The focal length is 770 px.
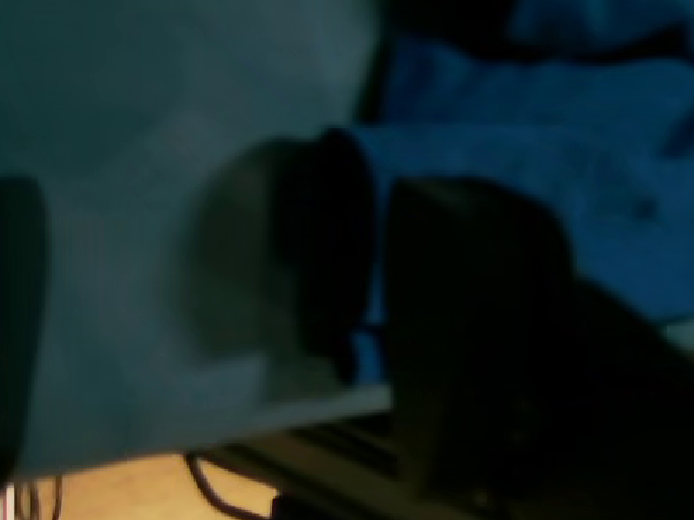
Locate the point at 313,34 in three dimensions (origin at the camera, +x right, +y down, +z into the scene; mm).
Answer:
(-8, -48, 164)

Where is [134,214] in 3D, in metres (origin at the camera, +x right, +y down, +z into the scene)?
(-0.040, -0.008, 0.139)

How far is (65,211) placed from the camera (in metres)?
0.13

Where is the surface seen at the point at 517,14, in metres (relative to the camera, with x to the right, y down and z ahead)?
(0.041, -0.060, 0.199)

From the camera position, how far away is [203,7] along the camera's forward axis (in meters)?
0.14

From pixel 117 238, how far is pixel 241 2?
5.3cm

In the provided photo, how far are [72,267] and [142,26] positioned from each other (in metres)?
0.04

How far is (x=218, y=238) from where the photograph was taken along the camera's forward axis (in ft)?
0.50

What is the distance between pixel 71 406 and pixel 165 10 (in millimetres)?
75

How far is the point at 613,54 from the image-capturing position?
0.23 metres

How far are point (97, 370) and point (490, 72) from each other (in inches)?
4.87

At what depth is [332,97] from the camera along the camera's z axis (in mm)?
170

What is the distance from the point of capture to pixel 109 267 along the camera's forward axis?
136 mm

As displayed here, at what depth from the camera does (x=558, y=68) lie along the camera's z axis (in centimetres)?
21.3

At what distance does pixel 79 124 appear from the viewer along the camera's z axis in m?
0.13

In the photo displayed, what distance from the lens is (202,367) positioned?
15.4cm

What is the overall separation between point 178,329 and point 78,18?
61 mm

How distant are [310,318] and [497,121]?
7.1 cm
